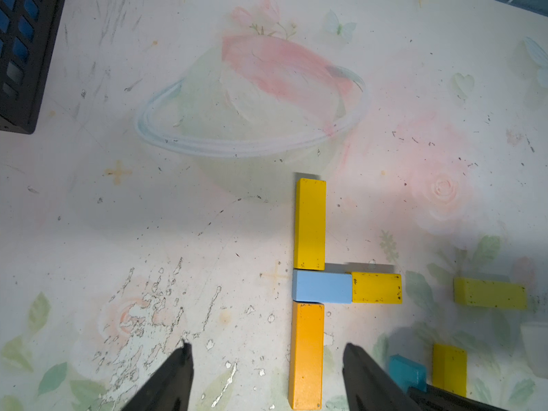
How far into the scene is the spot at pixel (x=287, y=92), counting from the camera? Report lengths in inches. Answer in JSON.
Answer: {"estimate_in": 11.0}
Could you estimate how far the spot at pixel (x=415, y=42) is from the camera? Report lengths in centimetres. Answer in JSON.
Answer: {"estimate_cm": 33.7}
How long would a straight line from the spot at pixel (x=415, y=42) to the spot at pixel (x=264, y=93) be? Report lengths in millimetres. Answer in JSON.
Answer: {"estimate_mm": 235}
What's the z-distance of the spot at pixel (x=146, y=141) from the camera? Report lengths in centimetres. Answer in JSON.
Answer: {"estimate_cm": 23.7}
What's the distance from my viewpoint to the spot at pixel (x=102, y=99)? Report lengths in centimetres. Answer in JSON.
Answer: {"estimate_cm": 23.5}
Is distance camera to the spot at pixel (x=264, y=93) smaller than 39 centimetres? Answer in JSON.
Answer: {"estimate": true}
